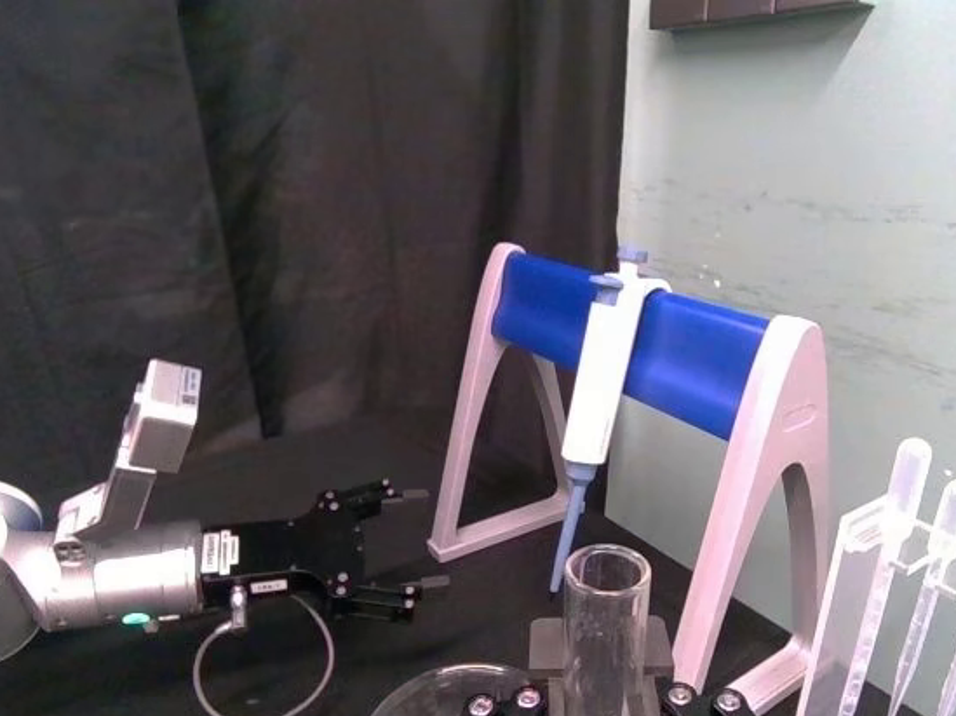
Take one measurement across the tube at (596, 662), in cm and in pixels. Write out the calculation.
Physical span ≈ 1.6 cm
Edges: (565, 662), (643, 663)
Span in pixels = √((643 − 565)² + (663 − 662)²) = 78 px
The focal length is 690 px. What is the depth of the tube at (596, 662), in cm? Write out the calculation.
Depth = focal length × physical span ÷ span in pixels = 690 × 1.6 ÷ 78 = 14.2 cm
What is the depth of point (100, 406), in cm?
72.8
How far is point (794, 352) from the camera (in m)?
0.345
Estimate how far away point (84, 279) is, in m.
0.674
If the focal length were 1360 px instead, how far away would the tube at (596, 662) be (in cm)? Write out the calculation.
Depth = focal length × physical span ÷ span in pixels = 1360 × 1.6 ÷ 78 = 27.9 cm
